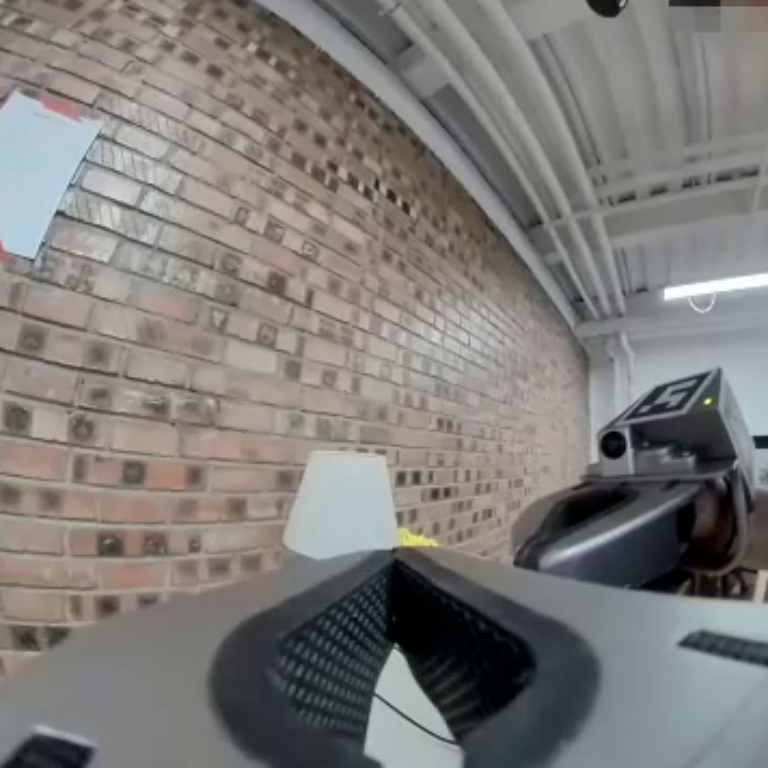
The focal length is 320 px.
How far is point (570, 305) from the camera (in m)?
3.010
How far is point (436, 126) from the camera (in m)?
1.273
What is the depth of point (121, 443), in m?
0.448
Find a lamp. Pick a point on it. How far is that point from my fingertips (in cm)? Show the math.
Where the fingertips would meet: pixel (405, 534), depth ≈ 11.0 cm
Lamp: pixel (341, 501), depth ≈ 51.5 cm
Ahead = object depth − fingertip depth = 51.5 − 11.0 = 40.5 cm
Right of the fingertips ≈ -7.5 cm
Down from the fingertips ≈ 13.9 cm
Distance = √(ahead² + right² + down²) = √(40.5² + (-7.5)² + 13.9²) = 43.5 cm
